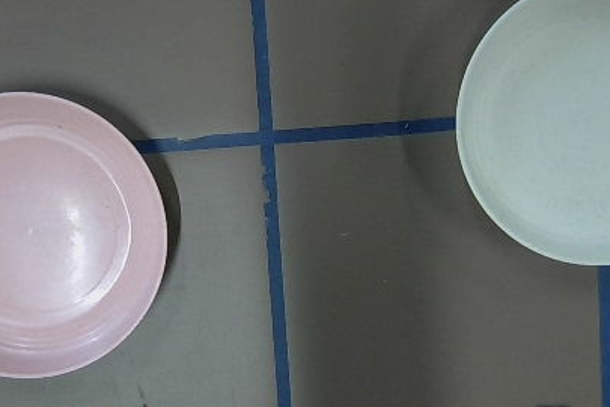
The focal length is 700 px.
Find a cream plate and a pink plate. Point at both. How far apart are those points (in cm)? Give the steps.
Cream plate: at (600, 115), depth ≈ 50.3 cm
Pink plate: at (23, 234), depth ≈ 51.6 cm
Offset in the image plane ≈ 43.0 cm
Depth offset = 51.6 - 50.3 = 1.3 cm
Distance = sqrt(offset in the image plane^2 + depth offset^2) = sqrt(43.0^2 + 1.3^2) = 43.0 cm
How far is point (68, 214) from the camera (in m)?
0.515
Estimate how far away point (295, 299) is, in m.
0.520
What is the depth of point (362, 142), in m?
0.510
